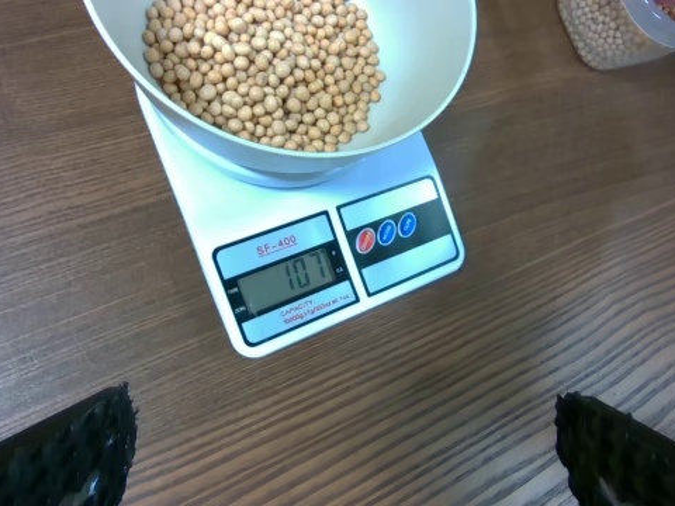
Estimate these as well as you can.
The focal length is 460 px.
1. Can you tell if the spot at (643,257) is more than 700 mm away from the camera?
no
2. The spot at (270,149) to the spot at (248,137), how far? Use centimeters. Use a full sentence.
Taking depth into account, the spot at (270,149) and the spot at (248,137) are 5.8 cm apart.
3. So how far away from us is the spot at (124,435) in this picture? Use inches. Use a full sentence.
Relative to the camera, the spot at (124,435) sits at a depth of 3.7 in.
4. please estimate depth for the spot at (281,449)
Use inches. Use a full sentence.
From the lens, the spot at (281,449) is about 9.9 in away.
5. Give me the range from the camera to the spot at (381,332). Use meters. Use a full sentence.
The spot at (381,332) sits 0.278 m from the camera.
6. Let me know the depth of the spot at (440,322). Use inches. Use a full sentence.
The spot at (440,322) is at a depth of 11.4 in.
